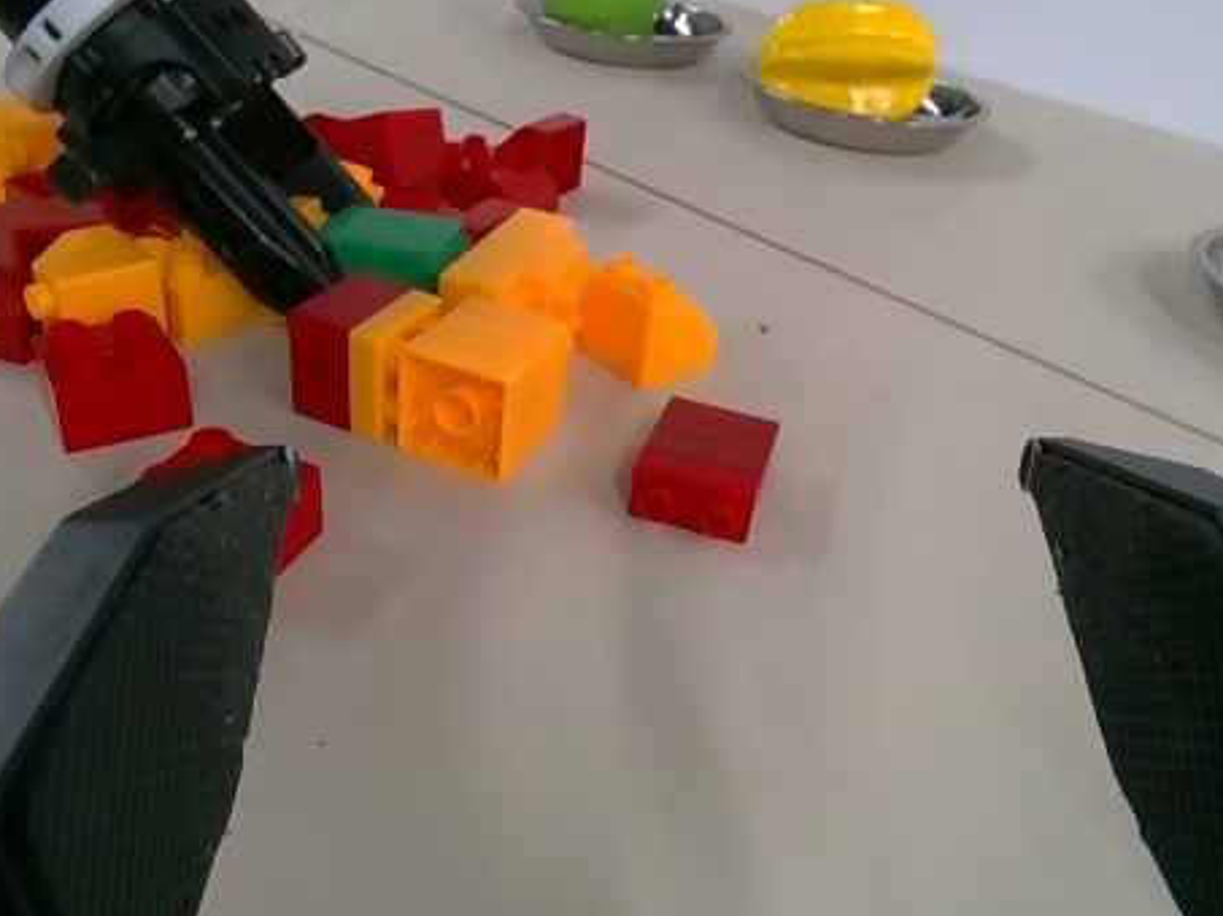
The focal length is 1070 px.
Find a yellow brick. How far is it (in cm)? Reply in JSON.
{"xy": [484, 376], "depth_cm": 26.2}
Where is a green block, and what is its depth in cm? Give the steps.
Pixel: (400, 247)
Edge pixels: (321, 234), (457, 257)
Apparent size = sqrt((457 - 321)^2 + (257 - 234)^2) = 138 px
Physical size: about 4.3 cm
Depth = focal length * physical size / apparent size = 1070 * 4.3 / 138 = 33.3 cm
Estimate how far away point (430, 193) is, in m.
0.407
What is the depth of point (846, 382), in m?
0.343
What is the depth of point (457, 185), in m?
0.412
